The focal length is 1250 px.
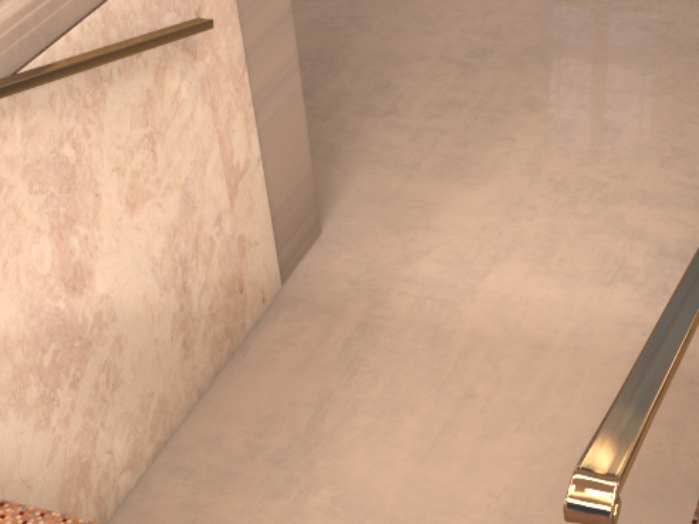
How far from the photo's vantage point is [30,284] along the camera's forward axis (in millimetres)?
7203

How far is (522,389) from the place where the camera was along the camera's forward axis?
8993 millimetres

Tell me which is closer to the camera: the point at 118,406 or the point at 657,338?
the point at 657,338

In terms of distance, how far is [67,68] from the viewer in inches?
274

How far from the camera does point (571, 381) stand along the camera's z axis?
9.02 metres

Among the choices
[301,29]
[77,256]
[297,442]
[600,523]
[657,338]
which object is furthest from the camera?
[301,29]

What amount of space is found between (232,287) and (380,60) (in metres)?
4.80

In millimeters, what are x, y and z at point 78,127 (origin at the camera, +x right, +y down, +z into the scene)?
(-1536, -747, 7463)

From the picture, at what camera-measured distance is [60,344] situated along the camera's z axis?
24.7 feet

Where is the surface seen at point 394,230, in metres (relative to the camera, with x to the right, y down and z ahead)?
(0.38, -0.26, 10.87)

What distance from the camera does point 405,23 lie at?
14.2 meters

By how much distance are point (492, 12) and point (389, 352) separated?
6016mm

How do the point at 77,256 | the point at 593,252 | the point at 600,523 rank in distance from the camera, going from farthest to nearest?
1. the point at 593,252
2. the point at 77,256
3. the point at 600,523

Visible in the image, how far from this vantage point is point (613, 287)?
9.92m

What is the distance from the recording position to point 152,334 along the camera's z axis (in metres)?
8.51

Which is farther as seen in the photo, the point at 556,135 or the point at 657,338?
the point at 556,135

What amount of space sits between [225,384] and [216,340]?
331mm

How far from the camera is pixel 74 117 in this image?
7415 millimetres

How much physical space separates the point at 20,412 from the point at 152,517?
56.2 inches

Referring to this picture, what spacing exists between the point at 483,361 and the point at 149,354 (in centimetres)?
247

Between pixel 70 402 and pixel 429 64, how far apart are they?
685 cm

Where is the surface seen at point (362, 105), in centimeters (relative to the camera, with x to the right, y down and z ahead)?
(14, -151, 1277)

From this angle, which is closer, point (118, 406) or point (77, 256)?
point (77, 256)
